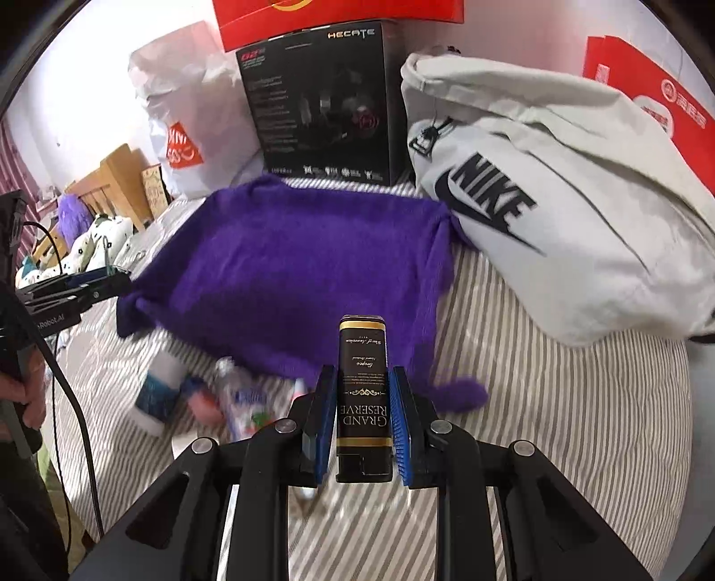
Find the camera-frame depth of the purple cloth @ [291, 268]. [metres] 0.278
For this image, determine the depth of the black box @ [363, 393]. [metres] 0.111
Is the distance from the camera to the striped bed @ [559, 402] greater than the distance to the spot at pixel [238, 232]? No.
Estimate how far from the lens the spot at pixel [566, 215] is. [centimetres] 14.8
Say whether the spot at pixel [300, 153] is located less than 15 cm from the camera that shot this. No.
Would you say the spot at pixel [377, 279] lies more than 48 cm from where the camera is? No.
